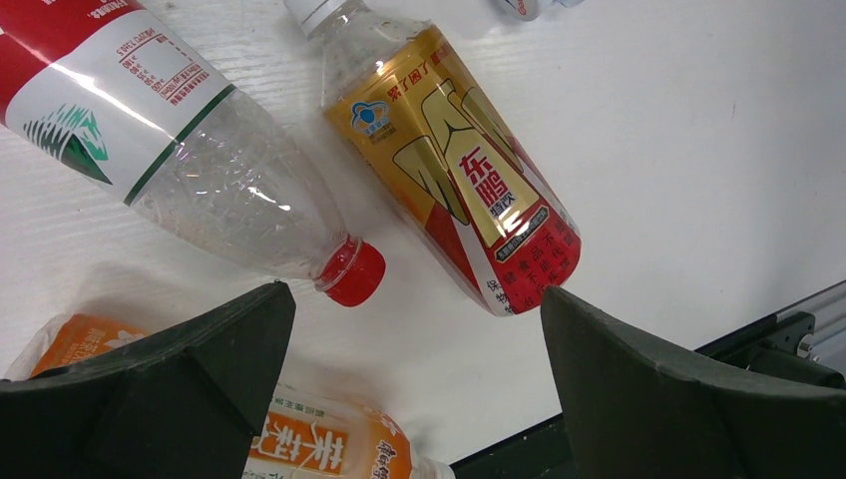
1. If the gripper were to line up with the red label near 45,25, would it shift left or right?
left
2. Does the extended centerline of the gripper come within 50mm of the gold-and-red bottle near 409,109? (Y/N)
Y.
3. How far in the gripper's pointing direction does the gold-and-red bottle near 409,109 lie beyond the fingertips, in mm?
71
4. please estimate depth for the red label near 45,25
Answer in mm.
126
